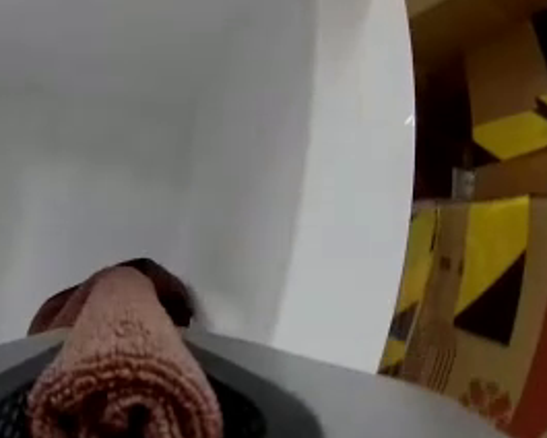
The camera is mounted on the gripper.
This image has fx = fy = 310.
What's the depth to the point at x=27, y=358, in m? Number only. 0.064
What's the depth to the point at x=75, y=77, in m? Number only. 0.177
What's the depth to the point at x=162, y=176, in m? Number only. 0.231
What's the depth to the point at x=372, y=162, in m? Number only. 0.096
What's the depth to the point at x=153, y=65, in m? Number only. 0.173
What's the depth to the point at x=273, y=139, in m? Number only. 0.112
